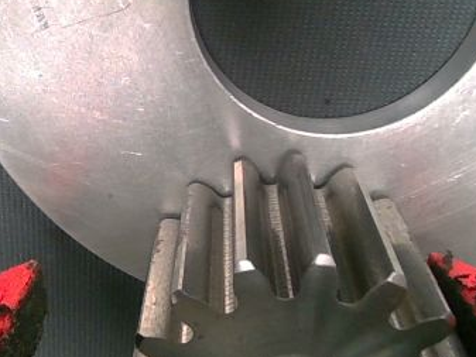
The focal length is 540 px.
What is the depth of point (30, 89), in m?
0.096
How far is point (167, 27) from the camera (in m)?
0.091
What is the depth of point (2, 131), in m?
0.100
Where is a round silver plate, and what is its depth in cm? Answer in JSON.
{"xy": [91, 89], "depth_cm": 9.6}
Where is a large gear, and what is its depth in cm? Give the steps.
Pixel: (295, 340)
Edges: (146, 293), (460, 350)
Size in the image = sqrt((460 - 146)^2 + (350 - 293)^2) = 319 px
True size: about 4.8 cm
Distance from the camera = focal length * true size / size in the image = 540 * 4.8 / 319 = 8.1 cm
